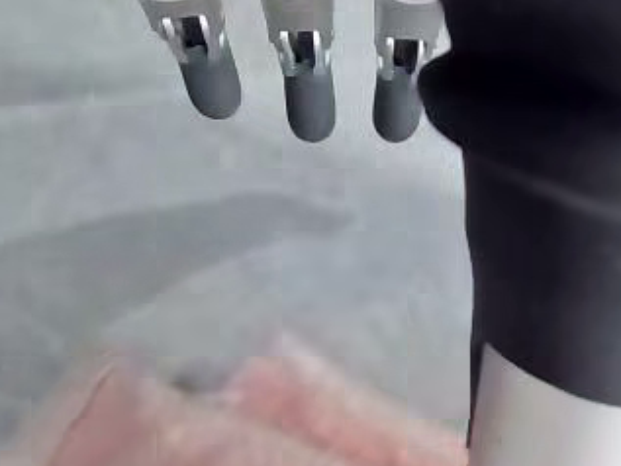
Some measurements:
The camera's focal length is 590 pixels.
> What's the distance from my viewpoint to the point at (582, 12), in centimeters? A rough figure will do.
roughly 5 cm
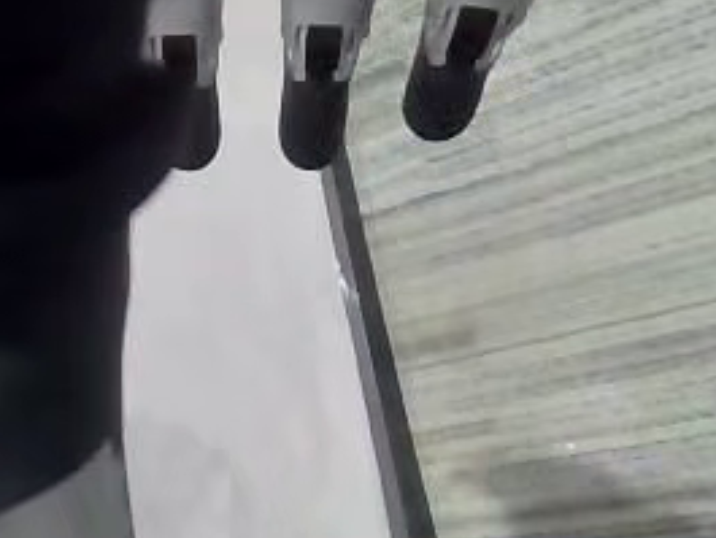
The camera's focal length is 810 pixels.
> What's the distance from my viewpoint to the point at (560, 274), in centimeters? A rough figure will do.
roughly 67 cm
